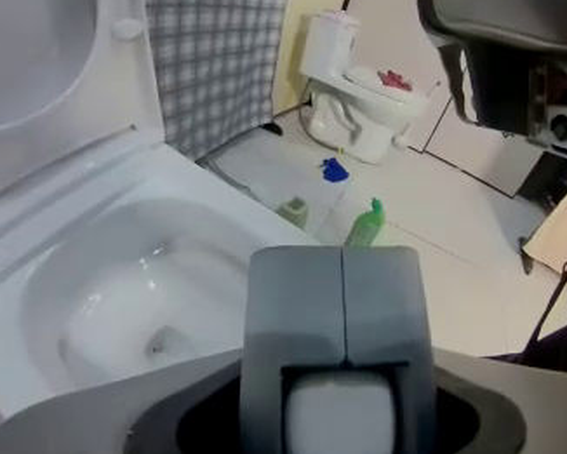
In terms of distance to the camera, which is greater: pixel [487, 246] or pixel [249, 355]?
pixel [487, 246]
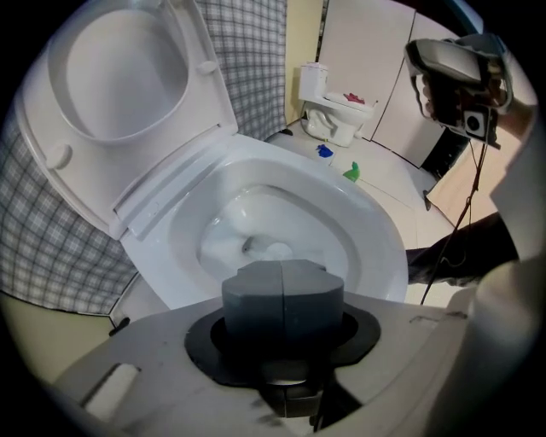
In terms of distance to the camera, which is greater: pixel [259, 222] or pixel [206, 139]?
pixel [259, 222]
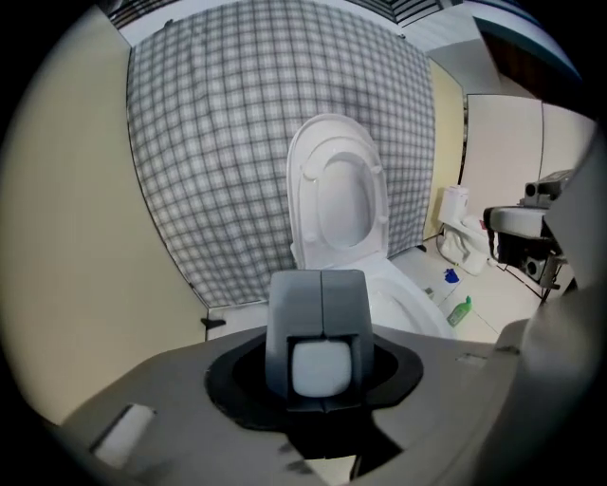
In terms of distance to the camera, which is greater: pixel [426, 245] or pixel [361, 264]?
pixel [426, 245]
